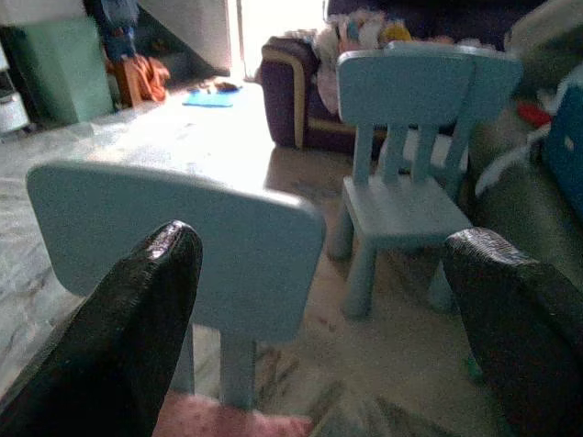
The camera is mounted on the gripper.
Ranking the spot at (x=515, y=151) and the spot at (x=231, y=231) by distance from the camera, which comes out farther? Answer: The spot at (x=515, y=151)
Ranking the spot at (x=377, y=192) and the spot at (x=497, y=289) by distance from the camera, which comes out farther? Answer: The spot at (x=377, y=192)
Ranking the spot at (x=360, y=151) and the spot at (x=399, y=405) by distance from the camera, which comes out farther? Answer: The spot at (x=360, y=151)
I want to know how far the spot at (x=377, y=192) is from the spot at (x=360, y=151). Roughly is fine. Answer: Roughly 13 centimetres
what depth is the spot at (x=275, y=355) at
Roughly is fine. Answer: Roughly 100 centimetres
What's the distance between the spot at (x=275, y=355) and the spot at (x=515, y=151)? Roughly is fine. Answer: Roughly 84 centimetres
